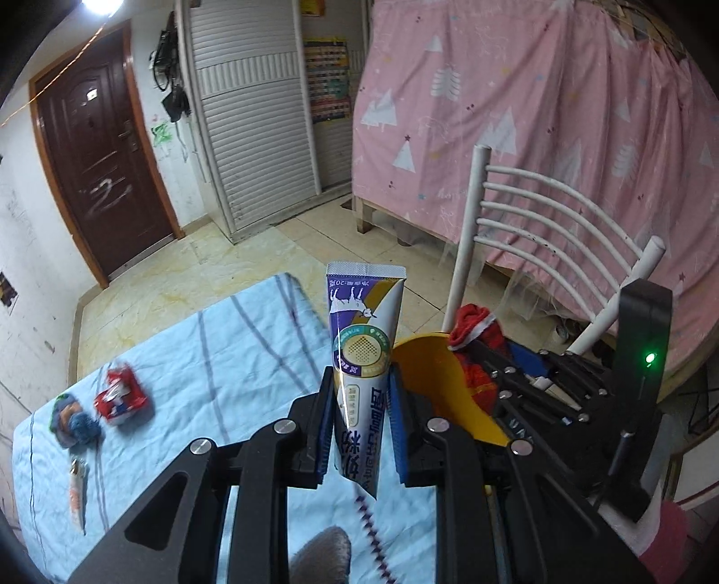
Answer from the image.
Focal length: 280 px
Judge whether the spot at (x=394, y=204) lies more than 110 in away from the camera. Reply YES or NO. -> NO
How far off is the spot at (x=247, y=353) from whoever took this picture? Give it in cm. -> 23.3 cm
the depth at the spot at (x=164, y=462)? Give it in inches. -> 6.2 in
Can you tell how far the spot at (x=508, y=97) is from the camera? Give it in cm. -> 72.3 cm
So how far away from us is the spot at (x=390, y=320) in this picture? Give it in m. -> 0.104 m
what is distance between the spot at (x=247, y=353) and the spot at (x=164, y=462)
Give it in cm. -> 13.0 cm
